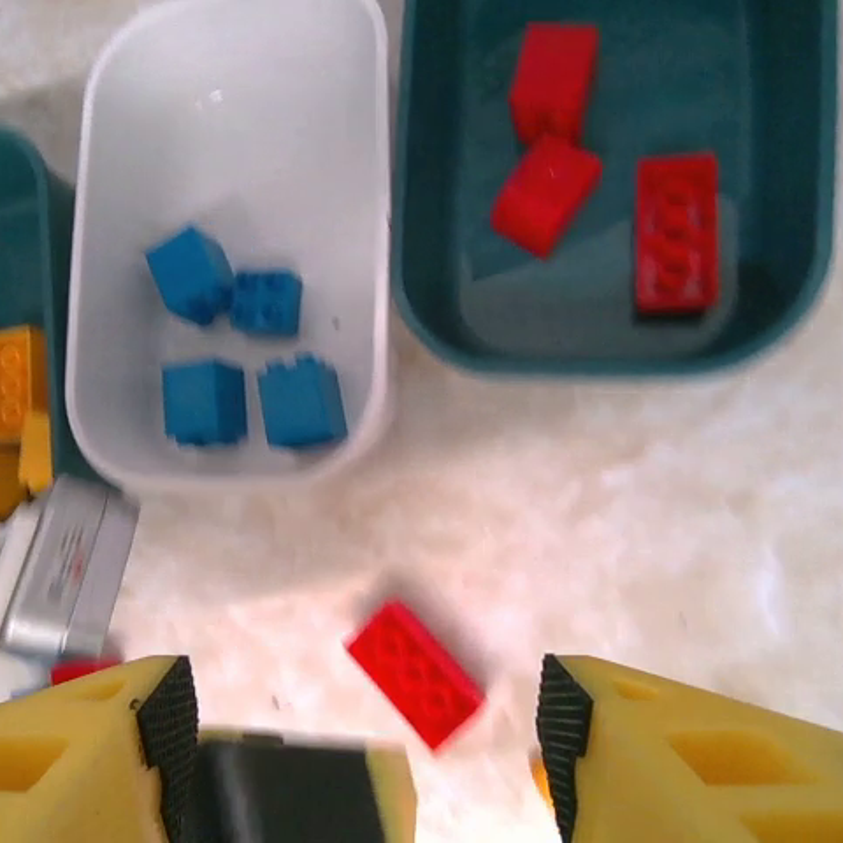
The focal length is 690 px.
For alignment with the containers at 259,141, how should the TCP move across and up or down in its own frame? Left by 2.3 in / up by 1.9 in.
